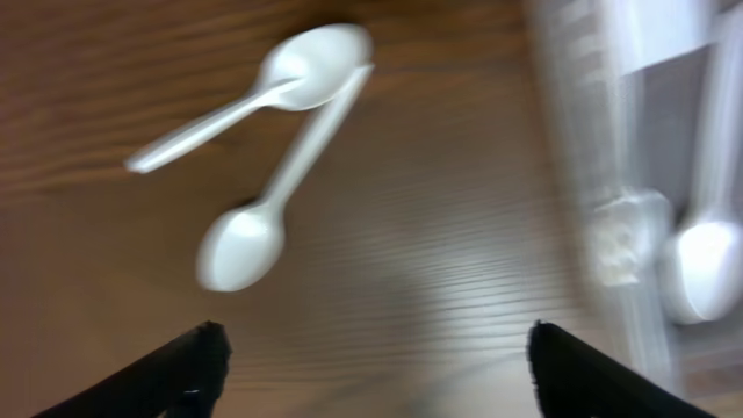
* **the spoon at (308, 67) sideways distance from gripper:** left: 36 millimetres
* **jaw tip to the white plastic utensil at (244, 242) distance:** 168 millimetres
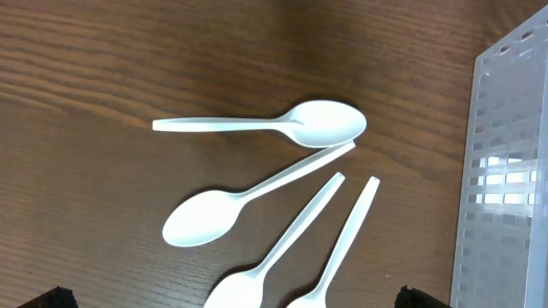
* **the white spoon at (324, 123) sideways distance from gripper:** right: 74 millimetres
